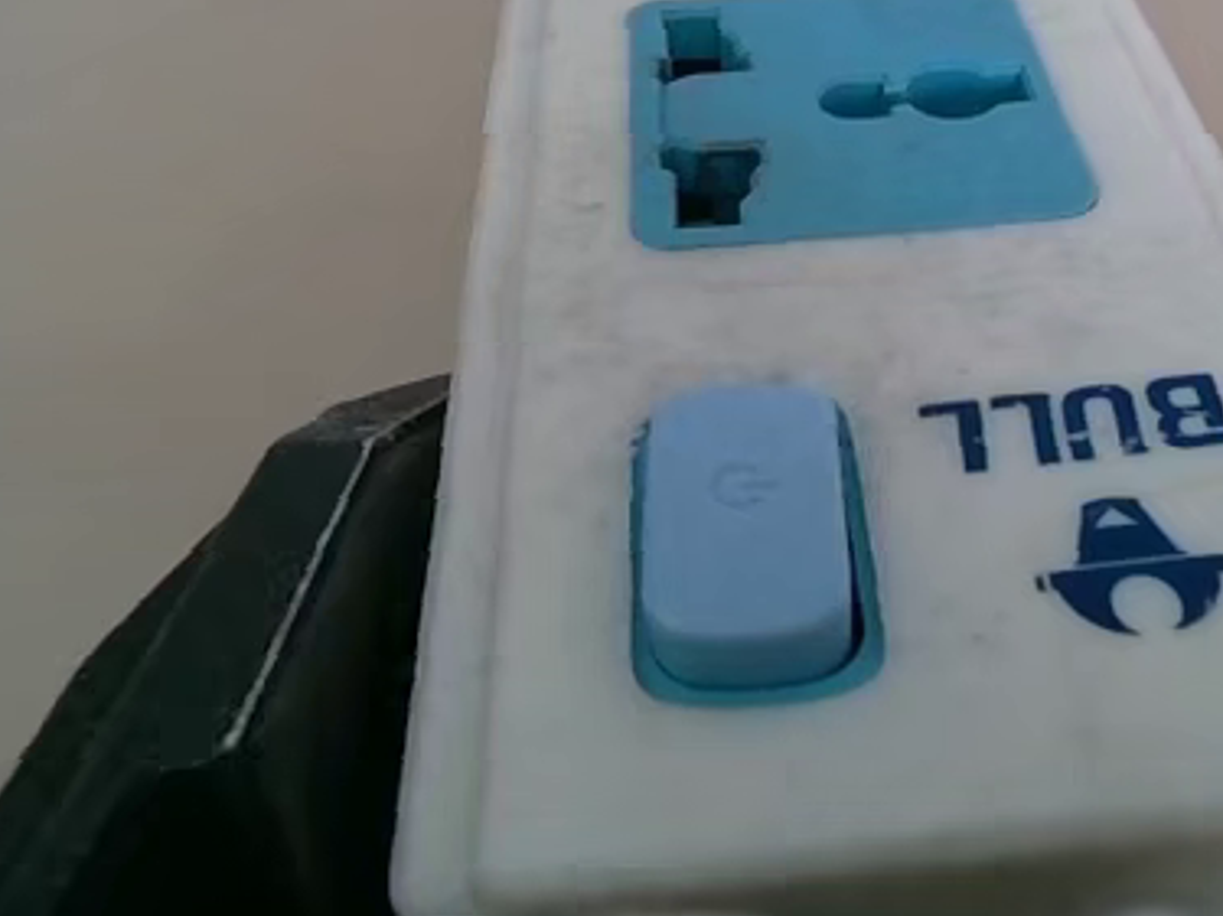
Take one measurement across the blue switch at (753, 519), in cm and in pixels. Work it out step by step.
True size ≈ 1.6 cm
Endpoints: (751, 385), (757, 698)
Apparent size = √((757 − 751)² + (698 − 385)²) = 313 px
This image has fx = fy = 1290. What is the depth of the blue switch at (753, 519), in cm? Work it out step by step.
Distance = focal length × true size ÷ apparent size = 1290 × 1.6 ÷ 313 = 6.6 cm
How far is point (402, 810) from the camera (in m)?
0.060
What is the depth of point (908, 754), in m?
0.059
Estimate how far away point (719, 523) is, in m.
0.064
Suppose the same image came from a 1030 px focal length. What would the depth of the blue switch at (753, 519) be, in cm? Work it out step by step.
Distance = focal length × true size ÷ apparent size = 1030 × 1.6 ÷ 313 = 5.3 cm
